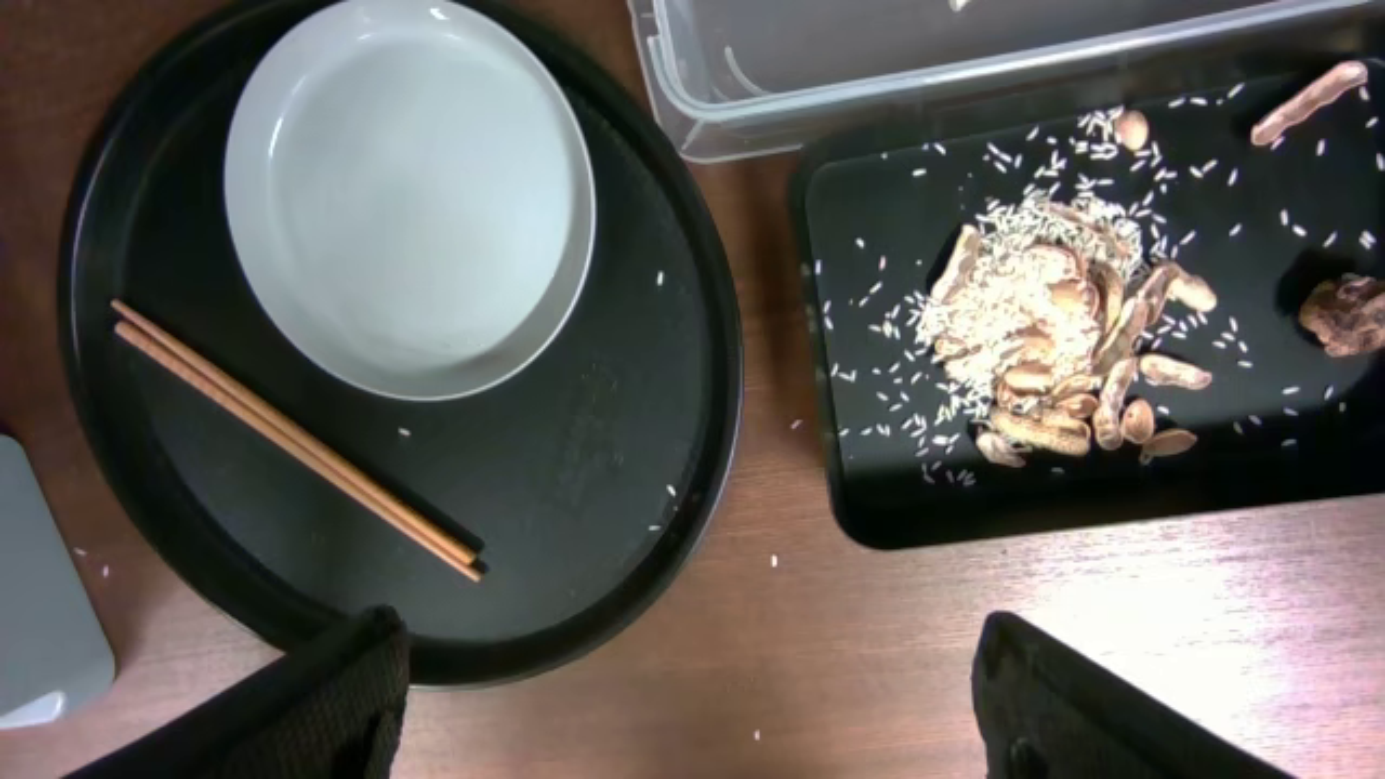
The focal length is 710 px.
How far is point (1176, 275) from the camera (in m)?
0.314
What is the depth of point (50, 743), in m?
0.462
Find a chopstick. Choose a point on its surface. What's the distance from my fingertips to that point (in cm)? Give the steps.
Where the fingertips would meet: pixel (685, 646), depth ≈ 9.5 cm
Chopstick: pixel (141, 334), depth ≈ 38.5 cm
Forward = object depth - fingertip depth = 38.5 - 9.5 = 29.0 cm
Right of the fingertips ≈ -30.1 cm
Down from the fingertips ≈ -6.5 cm
Total distance = √(forward² + right² + down²) = √(29.0² + (-30.1)² + (-6.5)²) = 42.3 cm
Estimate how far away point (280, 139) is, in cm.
34.9
